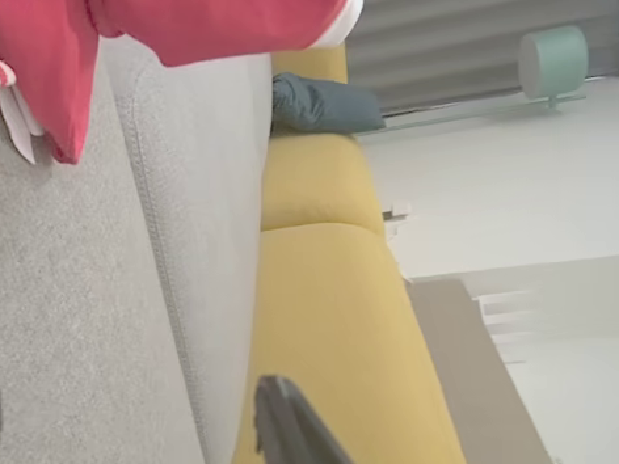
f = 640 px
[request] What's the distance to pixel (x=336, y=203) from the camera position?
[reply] ~74.6 inches
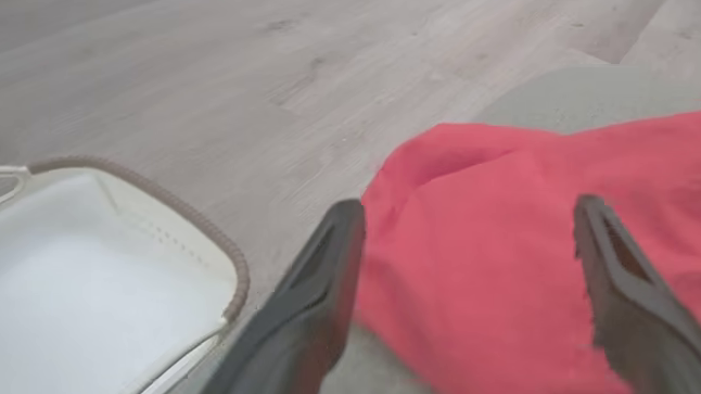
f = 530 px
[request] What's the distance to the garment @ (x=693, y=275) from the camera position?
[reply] ~6.2 inches
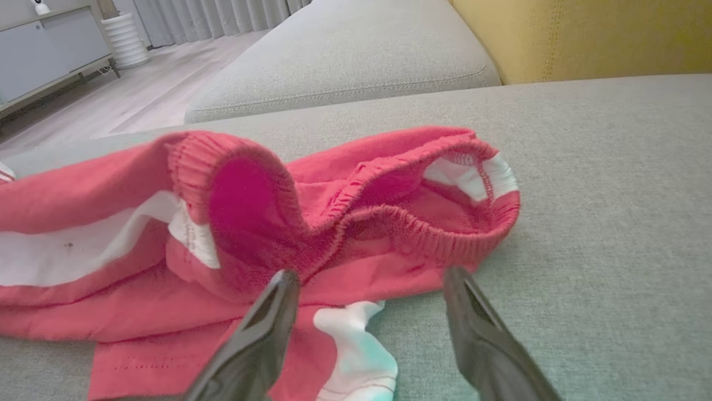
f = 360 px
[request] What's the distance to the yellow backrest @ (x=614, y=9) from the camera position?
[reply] ~17.3 inches
